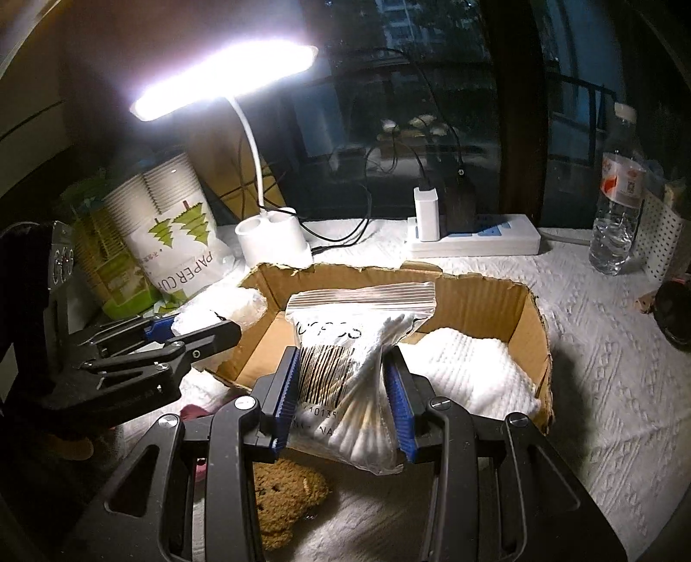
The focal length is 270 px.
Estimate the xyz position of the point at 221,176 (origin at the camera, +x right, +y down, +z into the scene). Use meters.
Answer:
(-0.223, -0.196, 0.429)

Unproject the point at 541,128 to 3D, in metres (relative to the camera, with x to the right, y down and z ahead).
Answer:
(0.308, -0.238, 0.271)

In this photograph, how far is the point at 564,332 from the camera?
0.20 meters

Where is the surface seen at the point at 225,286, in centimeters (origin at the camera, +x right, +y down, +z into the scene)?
(-17.8, 0.6, 37.9)

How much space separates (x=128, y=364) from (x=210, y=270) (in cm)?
28.7

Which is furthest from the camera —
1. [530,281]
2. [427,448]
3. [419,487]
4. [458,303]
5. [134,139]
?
[134,139]

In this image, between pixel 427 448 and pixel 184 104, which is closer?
pixel 427 448

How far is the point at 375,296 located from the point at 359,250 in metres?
0.26

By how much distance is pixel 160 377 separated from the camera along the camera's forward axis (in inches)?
3.96

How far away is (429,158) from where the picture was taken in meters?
0.42

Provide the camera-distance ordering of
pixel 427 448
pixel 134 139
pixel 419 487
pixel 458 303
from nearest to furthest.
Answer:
pixel 427 448 → pixel 419 487 → pixel 458 303 → pixel 134 139

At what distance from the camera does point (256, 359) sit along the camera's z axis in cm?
25.8

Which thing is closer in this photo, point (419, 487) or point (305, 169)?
point (419, 487)

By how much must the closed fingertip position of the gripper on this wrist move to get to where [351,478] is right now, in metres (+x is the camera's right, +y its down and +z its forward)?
(0.006, 0.106, 0.026)

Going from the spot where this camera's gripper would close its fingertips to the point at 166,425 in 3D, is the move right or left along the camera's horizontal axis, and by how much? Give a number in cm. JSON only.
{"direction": "left", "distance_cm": 5.6}

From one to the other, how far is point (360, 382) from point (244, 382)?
0.18 meters

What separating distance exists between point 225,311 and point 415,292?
13.0cm

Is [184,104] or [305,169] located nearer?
[184,104]

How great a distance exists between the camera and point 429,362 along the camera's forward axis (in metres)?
0.16

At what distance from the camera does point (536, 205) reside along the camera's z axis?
354 millimetres

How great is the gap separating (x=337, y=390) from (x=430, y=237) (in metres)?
0.26

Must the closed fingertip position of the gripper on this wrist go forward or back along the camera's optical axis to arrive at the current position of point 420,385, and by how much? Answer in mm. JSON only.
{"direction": "back", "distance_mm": 39}

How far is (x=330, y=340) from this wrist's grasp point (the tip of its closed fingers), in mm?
20

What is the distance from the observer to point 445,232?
317 mm

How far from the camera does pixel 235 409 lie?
0.07 m

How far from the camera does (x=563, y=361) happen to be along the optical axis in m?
0.17

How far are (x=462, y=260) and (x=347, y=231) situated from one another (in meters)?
0.19
